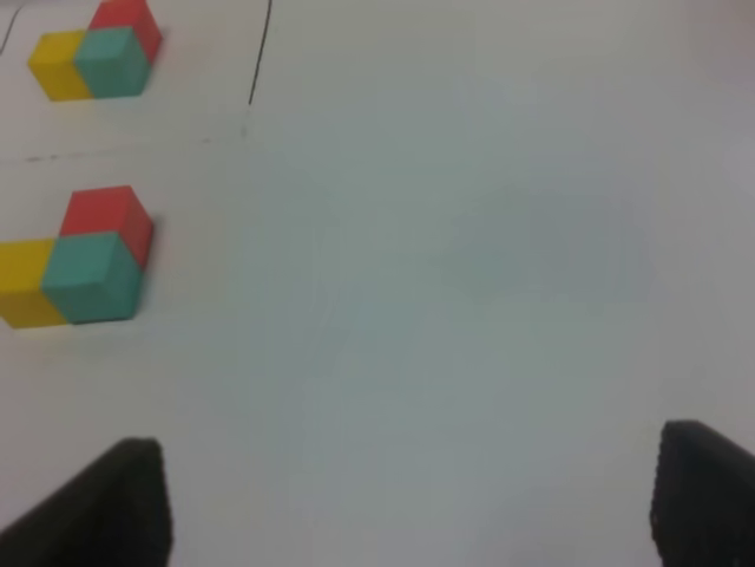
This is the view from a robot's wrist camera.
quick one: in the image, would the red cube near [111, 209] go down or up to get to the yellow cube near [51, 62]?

up

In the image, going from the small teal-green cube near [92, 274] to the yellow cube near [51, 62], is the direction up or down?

up

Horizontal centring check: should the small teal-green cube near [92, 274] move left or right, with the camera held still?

right

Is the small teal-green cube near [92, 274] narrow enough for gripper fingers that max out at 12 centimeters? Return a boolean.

true

